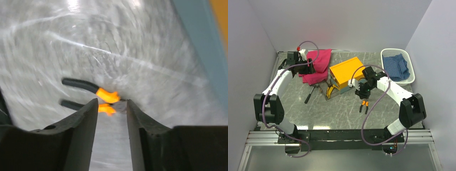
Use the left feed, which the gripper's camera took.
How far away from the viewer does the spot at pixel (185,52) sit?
21.1 centimeters.

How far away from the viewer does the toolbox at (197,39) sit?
20.4 centimeters.

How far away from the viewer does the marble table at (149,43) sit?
20.8 centimeters.

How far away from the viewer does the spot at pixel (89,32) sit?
20.4 centimeters.

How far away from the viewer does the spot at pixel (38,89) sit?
24.0 centimeters.

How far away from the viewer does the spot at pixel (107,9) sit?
19.3 centimeters.

